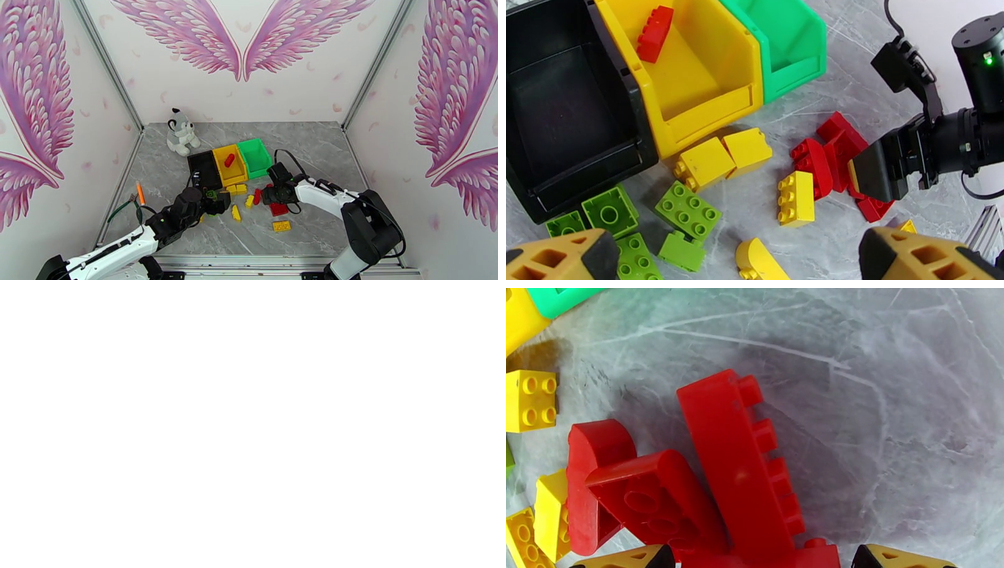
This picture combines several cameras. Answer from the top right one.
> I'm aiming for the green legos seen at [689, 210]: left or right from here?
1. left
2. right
1. left
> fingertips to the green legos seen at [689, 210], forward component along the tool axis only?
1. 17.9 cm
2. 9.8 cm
2. 9.8 cm
